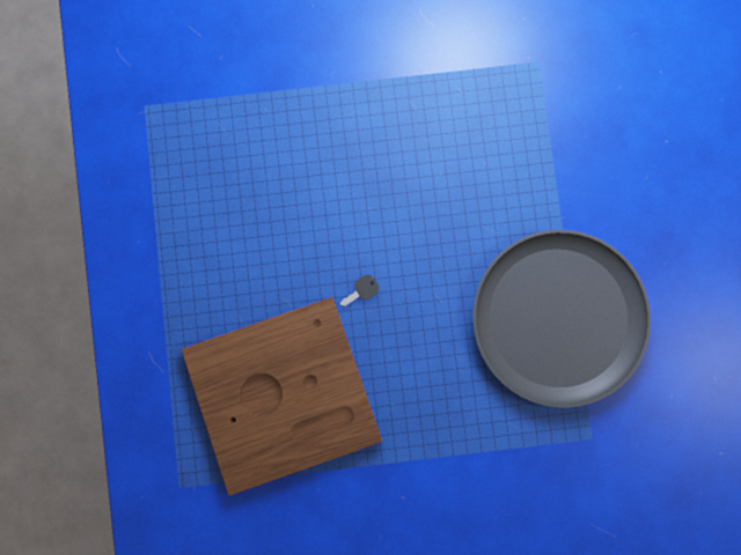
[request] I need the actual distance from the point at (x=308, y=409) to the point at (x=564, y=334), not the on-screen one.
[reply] 0.280 m
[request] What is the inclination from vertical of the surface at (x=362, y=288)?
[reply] 89 degrees
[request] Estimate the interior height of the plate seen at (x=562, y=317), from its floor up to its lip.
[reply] 0.013 m
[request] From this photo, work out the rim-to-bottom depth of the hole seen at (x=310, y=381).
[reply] 0.004 m
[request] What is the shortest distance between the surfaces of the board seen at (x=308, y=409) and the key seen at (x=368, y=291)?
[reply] 0.005 m
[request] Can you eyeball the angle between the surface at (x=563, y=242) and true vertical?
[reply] 58 degrees
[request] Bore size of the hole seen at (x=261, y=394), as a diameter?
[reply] 0.044 m
